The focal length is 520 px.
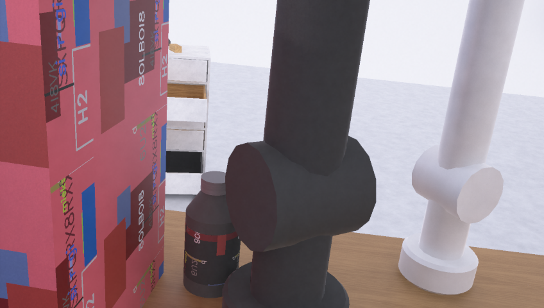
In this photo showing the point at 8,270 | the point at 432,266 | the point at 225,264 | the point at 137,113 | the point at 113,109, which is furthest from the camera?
the point at 432,266

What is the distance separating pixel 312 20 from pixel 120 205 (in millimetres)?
205

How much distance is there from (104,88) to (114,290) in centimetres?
17.0

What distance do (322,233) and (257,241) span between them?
55 millimetres

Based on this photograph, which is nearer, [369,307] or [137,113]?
[137,113]

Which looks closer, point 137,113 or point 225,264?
point 137,113

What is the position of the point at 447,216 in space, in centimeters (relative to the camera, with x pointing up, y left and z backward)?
(-6.6, -18.6, -54.7)

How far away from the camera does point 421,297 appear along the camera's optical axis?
55.4 centimetres

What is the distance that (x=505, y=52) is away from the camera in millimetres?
486

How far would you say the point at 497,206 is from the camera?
7.740 feet

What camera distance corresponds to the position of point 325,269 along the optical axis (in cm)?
46.2

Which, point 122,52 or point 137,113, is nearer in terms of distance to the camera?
point 122,52

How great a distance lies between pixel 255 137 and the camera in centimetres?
296.3

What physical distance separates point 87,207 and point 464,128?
0.362m

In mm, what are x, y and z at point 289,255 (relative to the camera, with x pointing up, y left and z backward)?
(-85, -15, -434)

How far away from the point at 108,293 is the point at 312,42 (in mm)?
250

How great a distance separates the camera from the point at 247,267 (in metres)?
0.514

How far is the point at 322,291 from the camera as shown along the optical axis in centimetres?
47.0

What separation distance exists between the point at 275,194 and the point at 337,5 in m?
0.144

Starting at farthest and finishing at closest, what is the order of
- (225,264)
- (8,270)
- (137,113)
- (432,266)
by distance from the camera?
(432,266)
(225,264)
(137,113)
(8,270)

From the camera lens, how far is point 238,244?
51.9cm

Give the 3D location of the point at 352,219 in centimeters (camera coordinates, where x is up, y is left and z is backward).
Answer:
(-5.5, -6.8, -43.5)

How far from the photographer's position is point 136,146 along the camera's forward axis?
1.392ft
